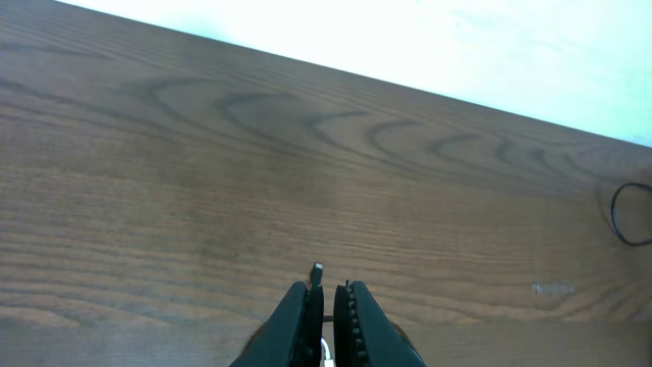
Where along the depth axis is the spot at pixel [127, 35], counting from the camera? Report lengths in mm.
401 millimetres
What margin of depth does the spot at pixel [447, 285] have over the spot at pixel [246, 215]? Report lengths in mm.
57 millimetres
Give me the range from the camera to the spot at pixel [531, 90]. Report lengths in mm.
544 millimetres
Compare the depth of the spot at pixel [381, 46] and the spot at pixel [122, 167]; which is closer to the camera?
the spot at pixel [122, 167]
